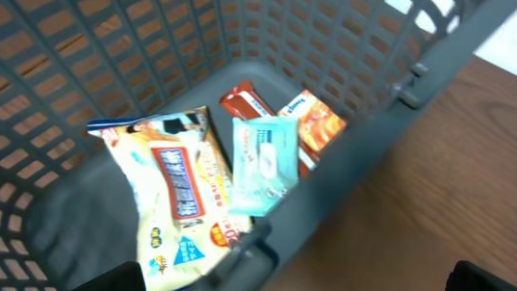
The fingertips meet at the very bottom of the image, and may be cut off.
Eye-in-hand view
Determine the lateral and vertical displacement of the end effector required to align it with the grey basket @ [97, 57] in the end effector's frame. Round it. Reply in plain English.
19 centimeters to the left and 4 centimeters up in the gripper's own frame.
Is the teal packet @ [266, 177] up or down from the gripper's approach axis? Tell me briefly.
The gripper should go down.
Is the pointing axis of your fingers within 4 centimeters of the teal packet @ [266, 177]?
No
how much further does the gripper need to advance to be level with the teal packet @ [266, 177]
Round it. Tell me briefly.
25 centimeters.
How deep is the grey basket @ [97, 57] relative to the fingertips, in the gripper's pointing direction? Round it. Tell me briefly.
25 centimeters ahead.
